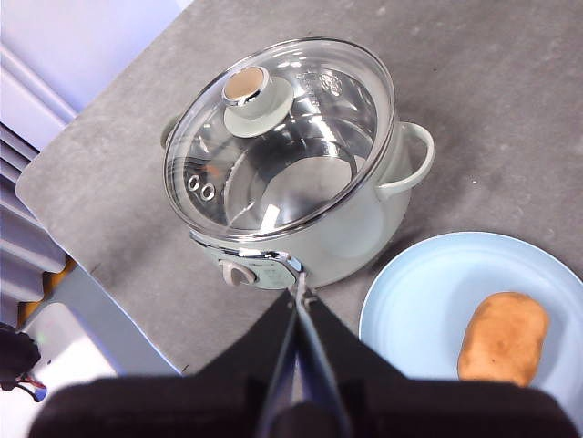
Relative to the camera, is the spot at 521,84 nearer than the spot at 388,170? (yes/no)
No.

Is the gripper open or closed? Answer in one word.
Closed

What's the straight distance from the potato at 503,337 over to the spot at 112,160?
24.3 inches.

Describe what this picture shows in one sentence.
A gripper is held over a grey surface with a pale electric pot covered by a glass lid, next to a light blue plate holding an orange-brown, potato-like item.

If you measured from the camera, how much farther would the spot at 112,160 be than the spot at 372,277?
9.7 inches.

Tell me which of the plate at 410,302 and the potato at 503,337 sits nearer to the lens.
The potato.

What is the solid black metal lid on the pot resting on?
The lid isn't solid black metal; it is clear glass with a metal rim, and it rests on top of the pot.

